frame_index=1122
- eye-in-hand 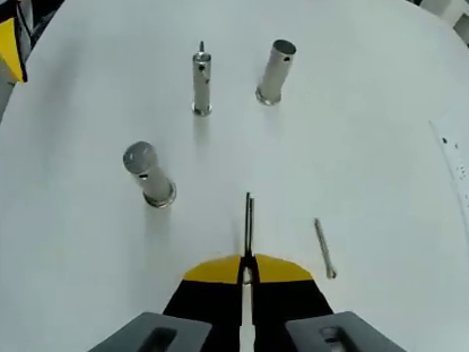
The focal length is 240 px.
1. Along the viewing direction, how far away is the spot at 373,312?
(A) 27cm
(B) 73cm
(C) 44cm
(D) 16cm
(D)
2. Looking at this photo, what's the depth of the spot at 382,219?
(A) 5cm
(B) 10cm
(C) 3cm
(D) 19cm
(D)
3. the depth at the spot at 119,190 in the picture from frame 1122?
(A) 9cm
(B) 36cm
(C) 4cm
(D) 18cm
(D)
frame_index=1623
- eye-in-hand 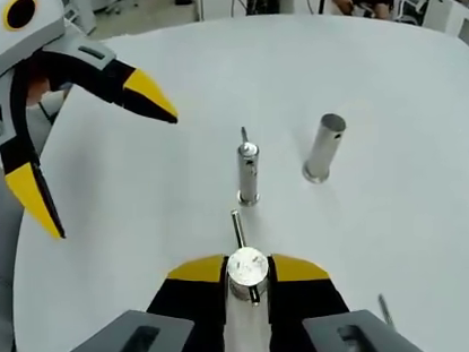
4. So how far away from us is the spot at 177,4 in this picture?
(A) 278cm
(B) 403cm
(A)
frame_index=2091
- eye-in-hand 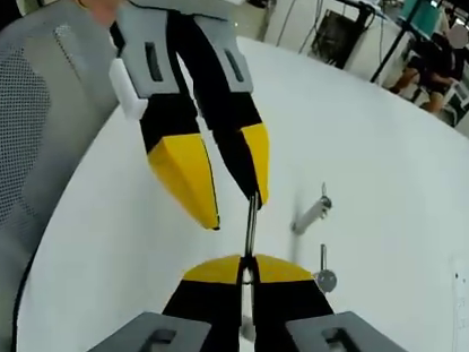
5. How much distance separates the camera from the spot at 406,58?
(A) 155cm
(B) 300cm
(A)
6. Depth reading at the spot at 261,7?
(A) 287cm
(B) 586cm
(A)
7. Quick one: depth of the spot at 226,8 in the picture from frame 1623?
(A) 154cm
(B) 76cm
(A)
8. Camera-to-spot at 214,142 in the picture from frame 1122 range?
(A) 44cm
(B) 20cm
(B)
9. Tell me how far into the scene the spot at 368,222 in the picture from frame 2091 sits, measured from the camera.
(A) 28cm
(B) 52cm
(A)
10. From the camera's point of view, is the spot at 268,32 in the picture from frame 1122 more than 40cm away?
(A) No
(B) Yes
(A)
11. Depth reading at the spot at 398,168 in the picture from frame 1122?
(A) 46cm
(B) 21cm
(B)
